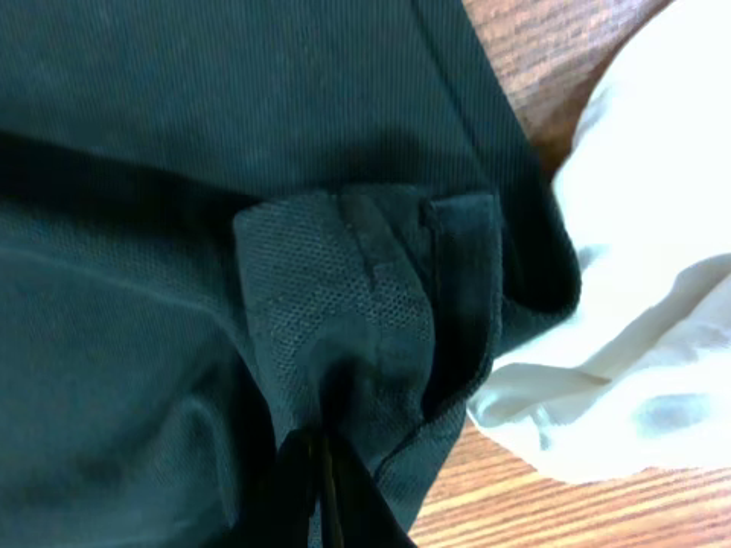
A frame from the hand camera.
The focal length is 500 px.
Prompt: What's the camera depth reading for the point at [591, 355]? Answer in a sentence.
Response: From where the picture was taken, the point at [591, 355] is about 0.109 metres away.

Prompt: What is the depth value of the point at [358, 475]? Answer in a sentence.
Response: The photo places the point at [358, 475] at a depth of 0.072 metres.

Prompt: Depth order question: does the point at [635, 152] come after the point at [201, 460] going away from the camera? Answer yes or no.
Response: No.

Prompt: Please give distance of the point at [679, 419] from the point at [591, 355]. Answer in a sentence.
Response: The real-world distance between the point at [679, 419] and the point at [591, 355] is approximately 0.018 metres.

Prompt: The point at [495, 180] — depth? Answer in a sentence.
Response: From the lens, the point at [495, 180] is about 0.106 metres away.

